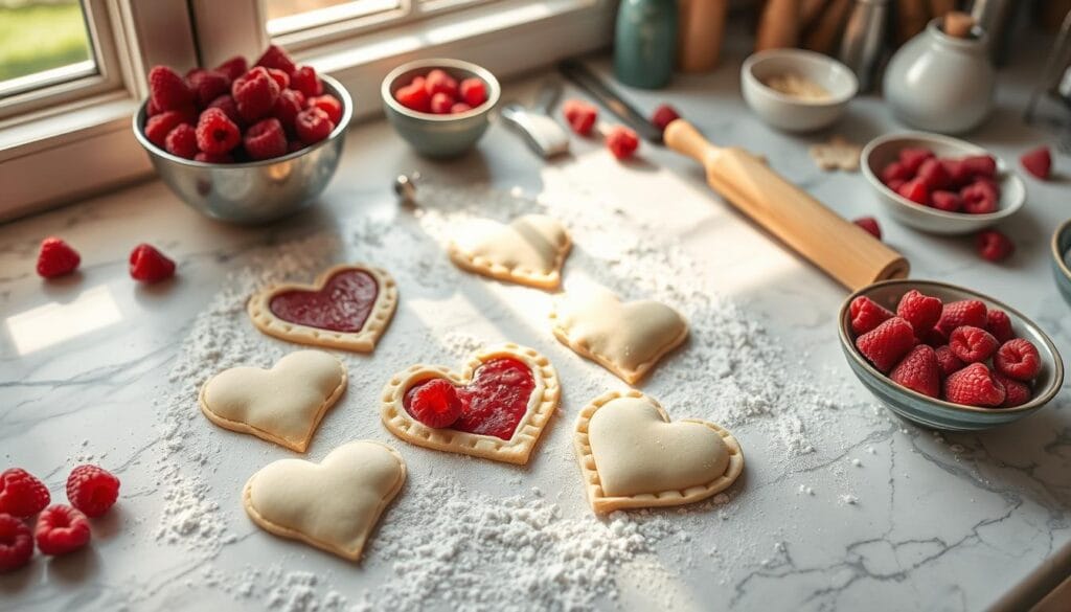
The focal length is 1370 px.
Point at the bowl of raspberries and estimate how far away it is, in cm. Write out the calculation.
Position in the image: (246, 135)
Endpoints: (134, 133), (344, 135)
Span in pixels = sqrt((344 - 134)^2 + (135 - 133)^2) = 210 px
True span: about 13.9 cm
Depth = focal length * true span / span in pixels = 1370 * 13.9 / 210 = 90.7 cm
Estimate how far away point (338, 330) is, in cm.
89.2
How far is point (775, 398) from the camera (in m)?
0.87
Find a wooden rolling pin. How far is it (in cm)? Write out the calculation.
Position in the image: (790, 211)
Endpoints: (667, 128), (901, 277)
Span in pixels = sqrt((901 - 667)^2 + (277 - 128)^2) = 277 px
True span: about 19.6 cm
Depth = focal length * true span / span in pixels = 1370 * 19.6 / 277 = 96.9 cm
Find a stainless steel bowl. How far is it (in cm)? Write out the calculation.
Position in the image: (254, 178)
Endpoints: (164, 182), (338, 161)
Span in pixels = sqrt((338 - 164)^2 + (182 - 161)^2) = 175 px
True span: about 11.7 cm
Depth = focal length * true span / span in pixels = 1370 * 11.7 / 175 = 91.6 cm
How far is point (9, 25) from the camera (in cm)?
94.9
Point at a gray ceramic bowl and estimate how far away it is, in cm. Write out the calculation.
Position in the image: (934, 406)
Endpoints: (838, 330), (1054, 393)
Span in pixels = sqrt((1054 - 838)^2 + (393 - 330)^2) = 225 px
True span: about 13.6 cm
Depth = focal length * true span / span in pixels = 1370 * 13.6 / 225 = 82.8 cm
